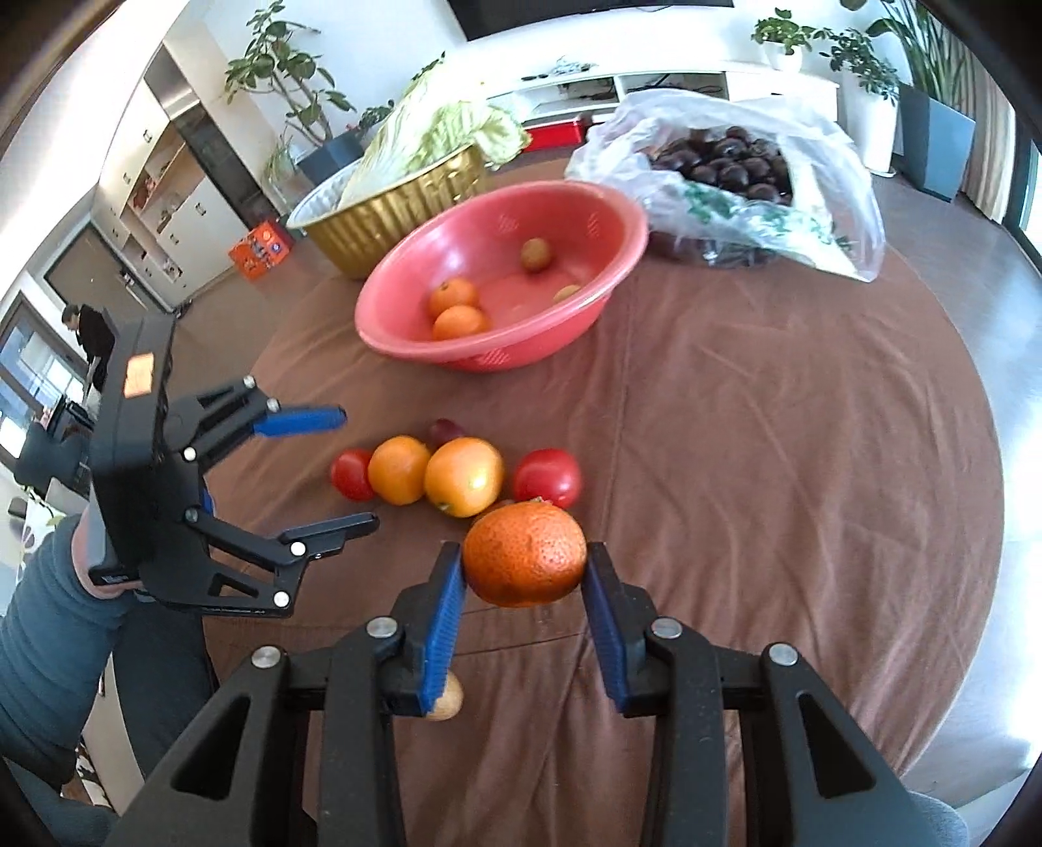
(1) If I'm looking through this camera, how far away is the mandarin in m?
Solution: about 0.106 m
(2) Before the grasp: does the mandarin fit within a 0.02 m grip aperture? Return a boolean.
Solution: false
(3) Find the distance between the red bowl and the camera. I need it in m.
Solution: about 0.250 m
